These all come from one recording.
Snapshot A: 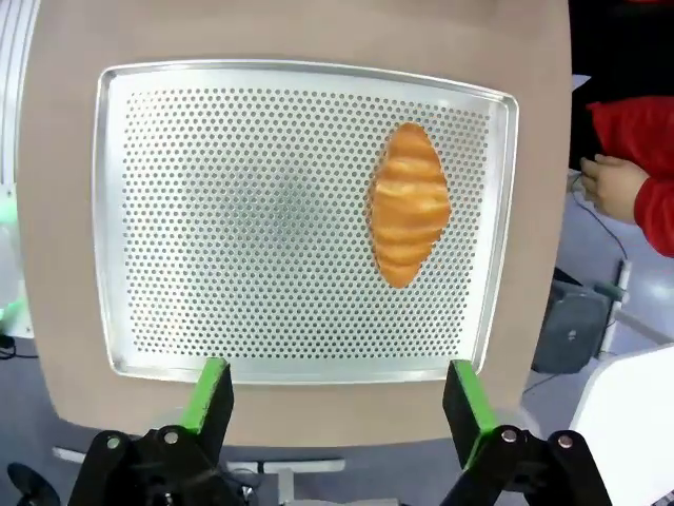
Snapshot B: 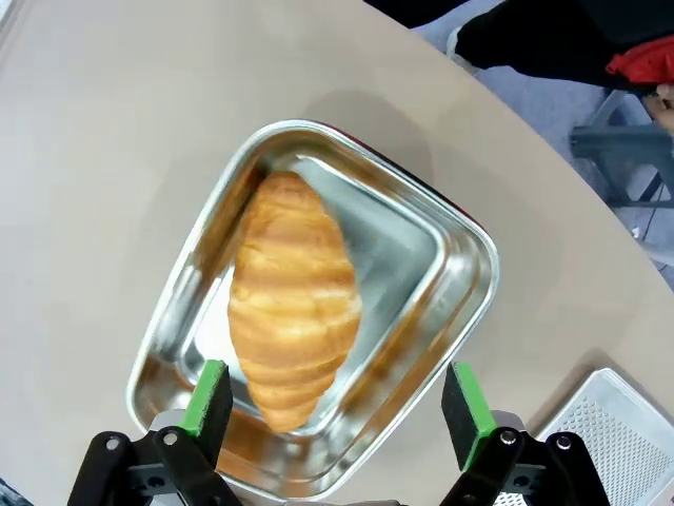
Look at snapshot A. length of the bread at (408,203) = 12.8 cm
